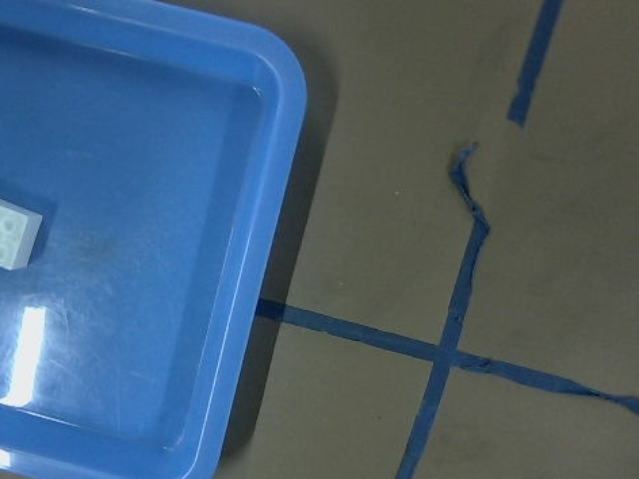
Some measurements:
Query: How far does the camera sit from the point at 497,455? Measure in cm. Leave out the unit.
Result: 36.7
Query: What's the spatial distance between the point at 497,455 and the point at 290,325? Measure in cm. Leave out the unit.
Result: 14.2
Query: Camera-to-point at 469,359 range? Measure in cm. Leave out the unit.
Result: 36.3
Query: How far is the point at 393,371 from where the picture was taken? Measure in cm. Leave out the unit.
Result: 36.4
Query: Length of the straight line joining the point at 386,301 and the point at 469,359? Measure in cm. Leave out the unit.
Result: 5.8
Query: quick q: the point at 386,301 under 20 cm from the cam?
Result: No
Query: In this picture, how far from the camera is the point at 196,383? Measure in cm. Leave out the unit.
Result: 36.1
